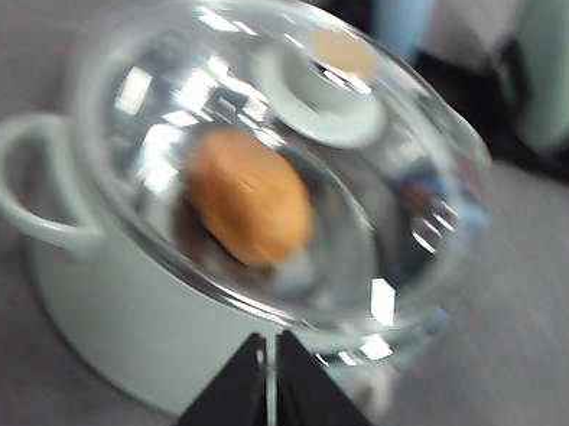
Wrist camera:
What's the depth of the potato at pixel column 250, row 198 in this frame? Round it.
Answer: 15 inches
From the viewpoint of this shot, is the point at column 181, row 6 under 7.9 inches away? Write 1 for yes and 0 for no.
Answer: 0
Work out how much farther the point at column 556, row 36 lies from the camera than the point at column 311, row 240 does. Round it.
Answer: 4 inches
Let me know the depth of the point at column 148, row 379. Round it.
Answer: 13 inches
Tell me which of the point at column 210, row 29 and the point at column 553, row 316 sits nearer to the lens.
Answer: the point at column 210, row 29
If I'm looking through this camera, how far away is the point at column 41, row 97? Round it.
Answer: 19 inches
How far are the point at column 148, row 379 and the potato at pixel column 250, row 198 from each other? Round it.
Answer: 4 inches
